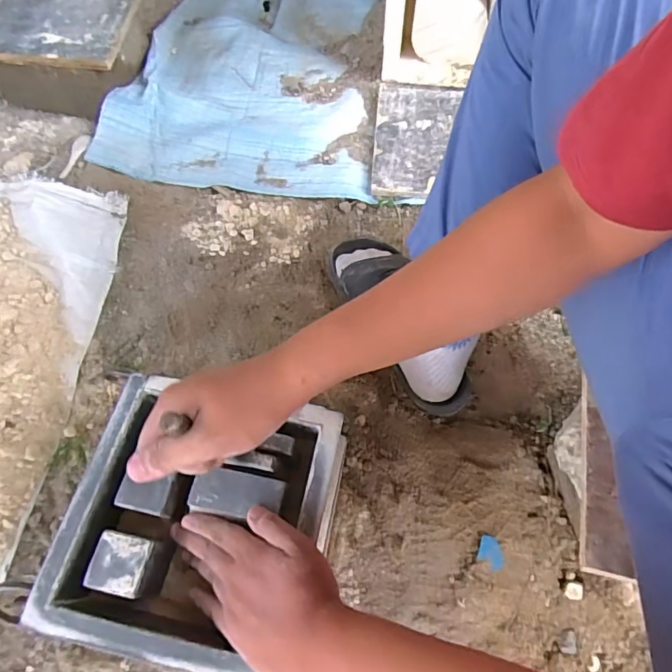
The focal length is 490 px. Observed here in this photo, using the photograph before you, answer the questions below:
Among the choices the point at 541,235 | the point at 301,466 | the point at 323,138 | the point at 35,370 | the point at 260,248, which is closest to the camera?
the point at 541,235

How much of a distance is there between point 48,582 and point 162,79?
82.7 centimetres

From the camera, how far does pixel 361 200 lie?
80.7 centimetres

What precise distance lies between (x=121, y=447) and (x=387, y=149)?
2.042 ft

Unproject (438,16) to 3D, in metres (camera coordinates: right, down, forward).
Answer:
(0.177, -0.555, 0.816)

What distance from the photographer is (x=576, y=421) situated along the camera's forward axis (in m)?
0.535

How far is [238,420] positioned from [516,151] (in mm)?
386

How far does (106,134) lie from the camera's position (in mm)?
844

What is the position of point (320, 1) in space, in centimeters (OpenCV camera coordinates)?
(-3.5, -73.9, 104.0)

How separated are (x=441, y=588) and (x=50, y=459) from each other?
484 mm

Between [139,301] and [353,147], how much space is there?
0.449 meters

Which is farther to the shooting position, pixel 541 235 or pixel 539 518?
pixel 539 518

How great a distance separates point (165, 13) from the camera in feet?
3.369

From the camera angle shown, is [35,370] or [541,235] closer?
[541,235]

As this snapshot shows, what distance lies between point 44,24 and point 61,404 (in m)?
0.659

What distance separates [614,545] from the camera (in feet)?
1.479

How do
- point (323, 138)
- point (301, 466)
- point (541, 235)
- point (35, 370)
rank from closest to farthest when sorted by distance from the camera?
point (541, 235) → point (301, 466) → point (35, 370) → point (323, 138)

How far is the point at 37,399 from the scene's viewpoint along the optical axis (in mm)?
641

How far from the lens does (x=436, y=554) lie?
570 millimetres

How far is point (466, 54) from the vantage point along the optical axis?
0.890 meters

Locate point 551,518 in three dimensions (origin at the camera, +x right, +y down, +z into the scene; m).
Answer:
(0.251, 0.211, 0.581)

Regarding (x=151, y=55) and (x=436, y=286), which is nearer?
(x=436, y=286)

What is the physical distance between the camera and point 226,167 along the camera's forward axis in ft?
2.745
